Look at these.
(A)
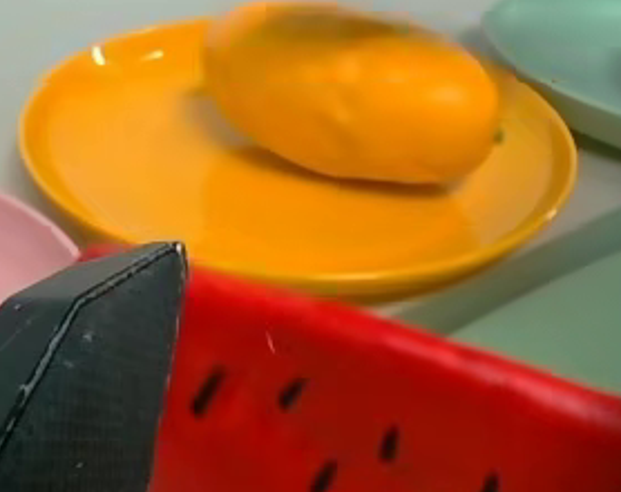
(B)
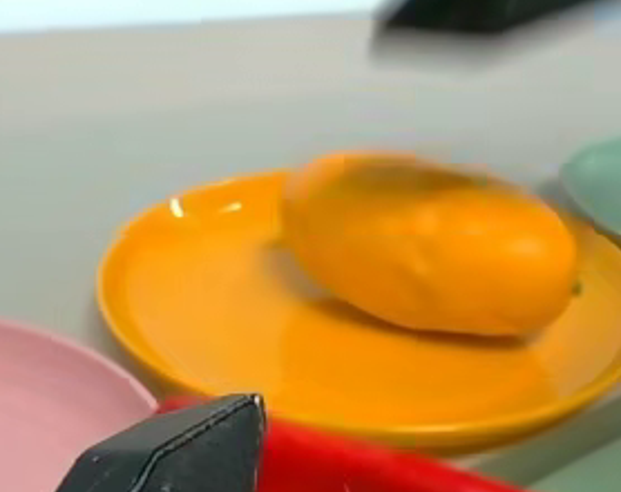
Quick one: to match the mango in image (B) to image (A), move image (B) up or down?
Up

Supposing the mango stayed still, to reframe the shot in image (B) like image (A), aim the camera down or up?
Down

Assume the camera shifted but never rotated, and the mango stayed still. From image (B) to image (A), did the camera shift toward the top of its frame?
No

